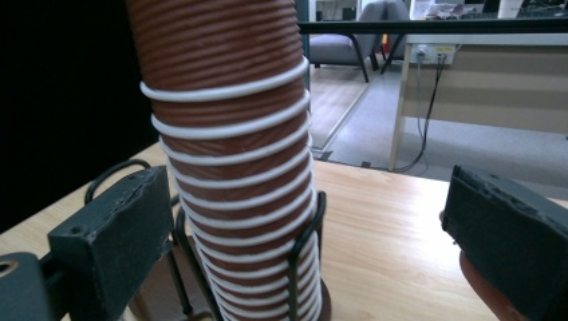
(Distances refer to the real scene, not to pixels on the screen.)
distance from pixel <264, 153> to pixel <470, 40> is roughly 1.390 meters
Relative to the camera, pixel <423, 221> is deeper than pixel <154, 305> by 0.091 meters.
The depth of pixel <268, 137> is 0.140 meters.
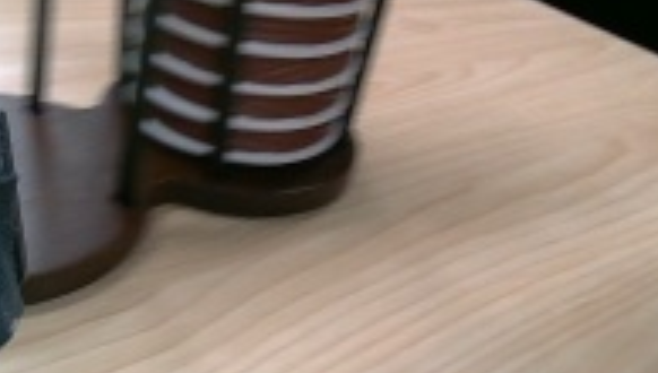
distance from pixel <368, 28> to pixel <28, 361> is roughly 0.160 meters
The depth of pixel <28, 361> is 0.191 meters.
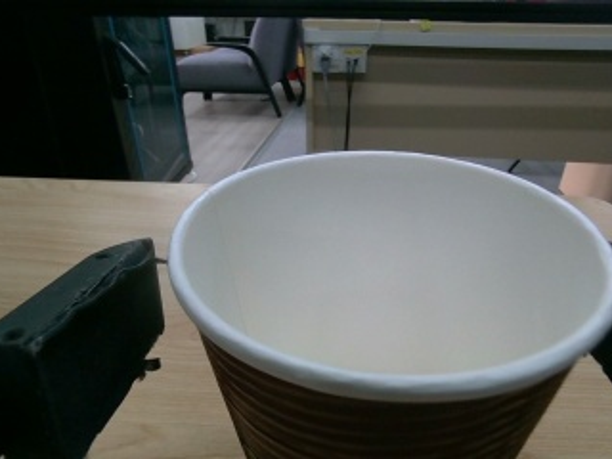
distance from pixel <146, 115> to the cup at <394, 316> is roughly 1.715 meters
The depth of the cup at <394, 316> is 0.119 meters.
